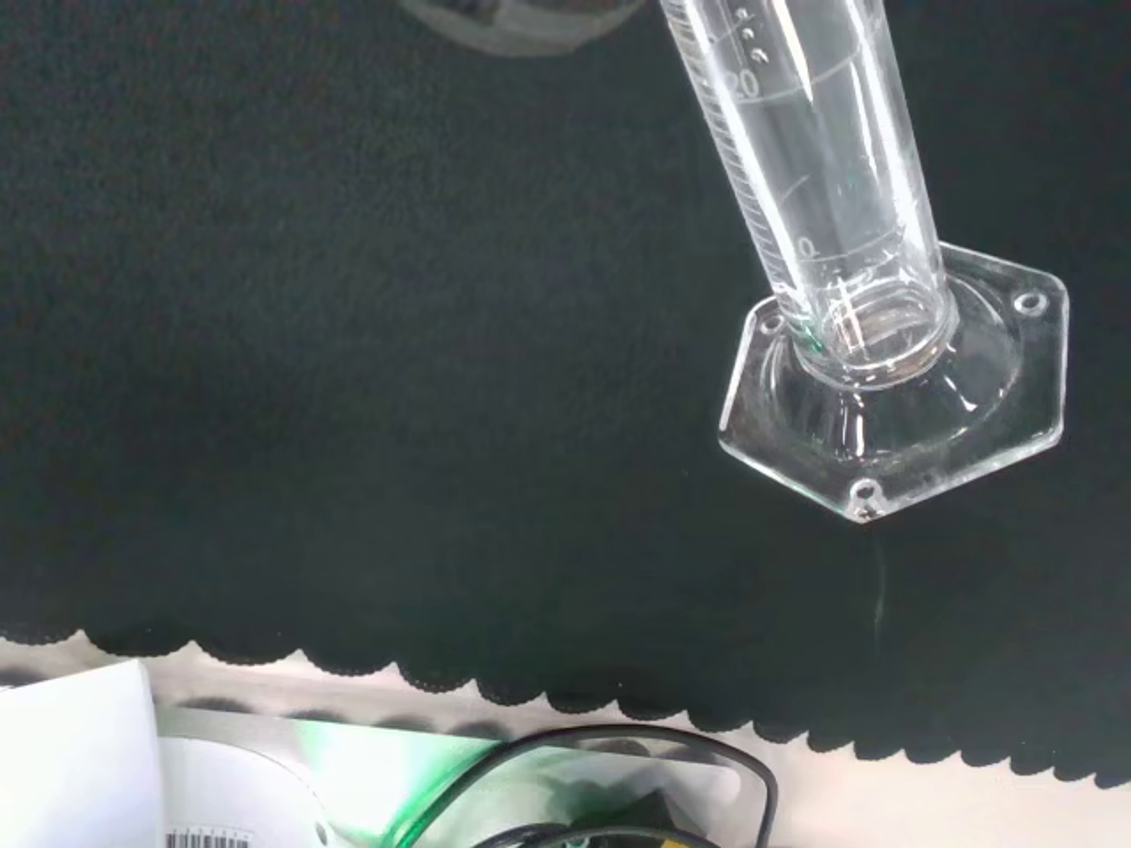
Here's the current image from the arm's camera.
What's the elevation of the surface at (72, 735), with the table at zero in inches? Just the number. 1.4
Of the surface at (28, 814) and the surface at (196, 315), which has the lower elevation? surface at (196, 315)
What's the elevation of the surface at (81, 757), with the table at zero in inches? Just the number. 1.6
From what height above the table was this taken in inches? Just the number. 11.4
